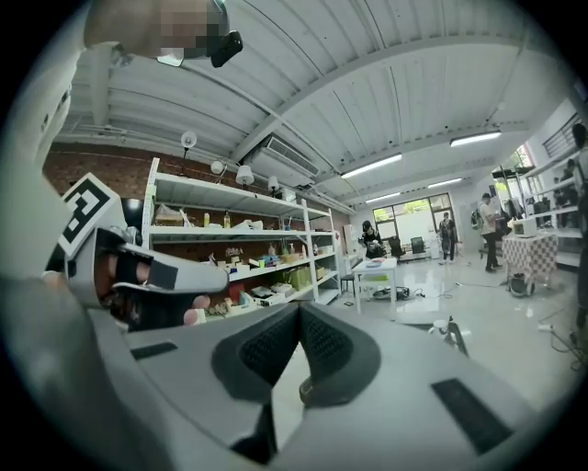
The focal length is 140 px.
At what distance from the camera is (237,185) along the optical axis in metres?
2.072

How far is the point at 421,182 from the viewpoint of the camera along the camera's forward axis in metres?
3.419

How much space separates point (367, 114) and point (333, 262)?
280.3cm

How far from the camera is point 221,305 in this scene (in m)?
1.202

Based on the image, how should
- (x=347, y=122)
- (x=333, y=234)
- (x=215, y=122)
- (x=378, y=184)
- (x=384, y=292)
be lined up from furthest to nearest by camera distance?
(x=378, y=184)
(x=333, y=234)
(x=384, y=292)
(x=347, y=122)
(x=215, y=122)

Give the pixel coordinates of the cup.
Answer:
[442,326]

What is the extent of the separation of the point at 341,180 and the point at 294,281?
309.8 centimetres

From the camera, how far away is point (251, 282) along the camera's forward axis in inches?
74.81

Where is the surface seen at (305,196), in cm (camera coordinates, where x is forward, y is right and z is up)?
(345.4, 19.7, 99.1)

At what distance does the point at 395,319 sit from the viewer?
1.519 metres

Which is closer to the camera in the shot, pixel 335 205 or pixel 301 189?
pixel 301 189

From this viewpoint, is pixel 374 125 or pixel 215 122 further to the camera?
pixel 374 125

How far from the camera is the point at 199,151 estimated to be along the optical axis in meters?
1.481

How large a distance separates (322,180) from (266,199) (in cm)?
202.7

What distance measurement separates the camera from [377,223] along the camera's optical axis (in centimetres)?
531.8

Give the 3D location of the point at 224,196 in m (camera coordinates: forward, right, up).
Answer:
(1.366, -0.787, 0.419)

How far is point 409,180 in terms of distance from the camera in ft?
11.150

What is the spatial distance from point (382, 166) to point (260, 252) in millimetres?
3480
